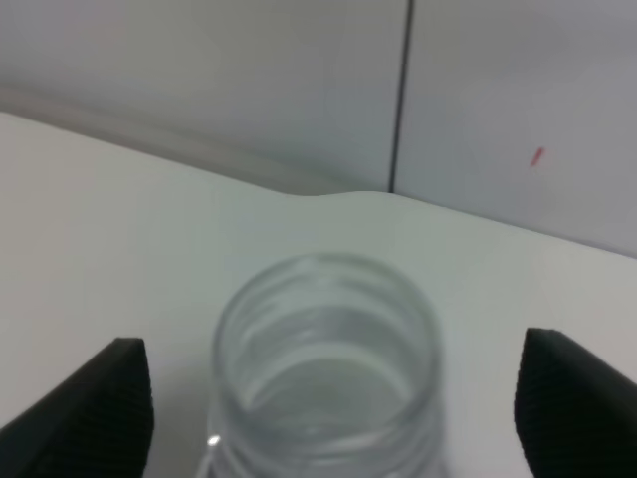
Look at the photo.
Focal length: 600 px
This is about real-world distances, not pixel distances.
- I want to know how far pixel x=604, y=412 is from pixel x=144, y=184.
- Around 340 millimeters, point to point.
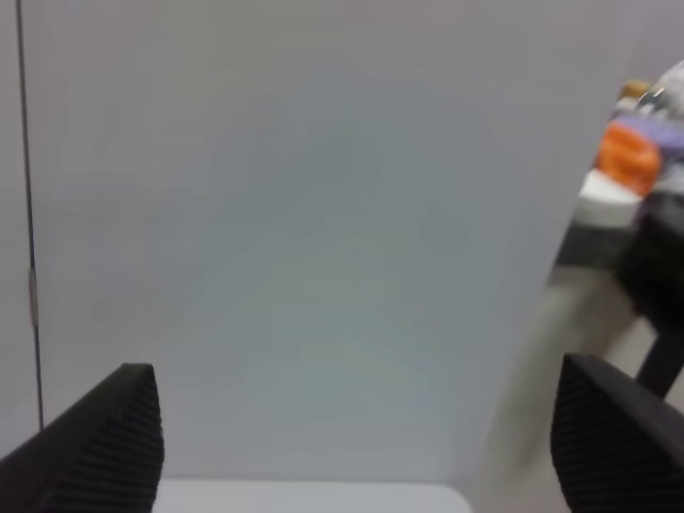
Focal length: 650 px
- I want to know how far pixel x=490, y=364 is from pixel x=4, y=150.
- Around 410 millimeters, point to point.
